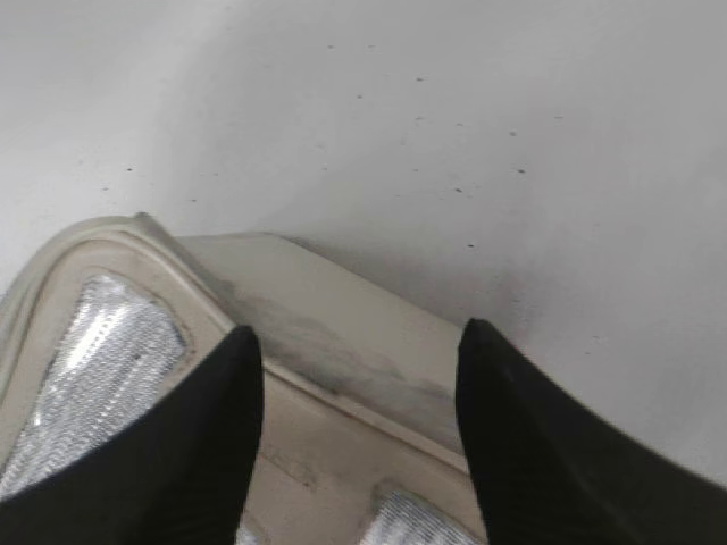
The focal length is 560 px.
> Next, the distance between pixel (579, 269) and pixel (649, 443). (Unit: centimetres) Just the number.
7.4
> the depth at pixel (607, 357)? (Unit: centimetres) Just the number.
23.0
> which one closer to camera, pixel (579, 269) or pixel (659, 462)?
pixel (659, 462)
